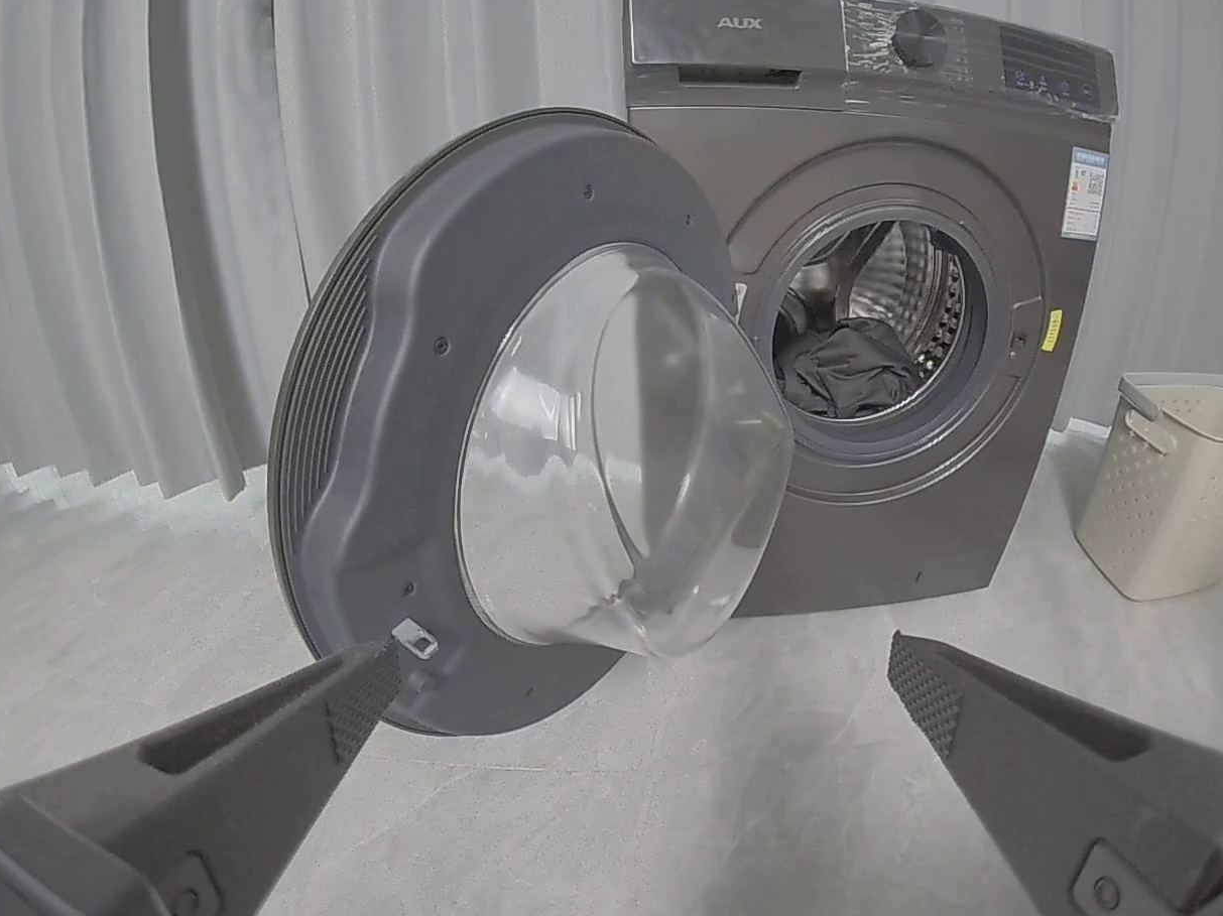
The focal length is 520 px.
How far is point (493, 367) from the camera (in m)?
0.255
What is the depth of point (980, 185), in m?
0.497
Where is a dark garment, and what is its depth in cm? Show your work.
Location: (852, 370)
Endpoints: (833, 328), (860, 415)
Apparent span = sqrt((860 - 833)^2 + (415 - 328)^2) = 91 px
Real span ≈ 13.1 cm
Depth = focal length * real span / apparent span = 520 * 13.1 / 91 = 74.9 cm
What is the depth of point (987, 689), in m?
0.064
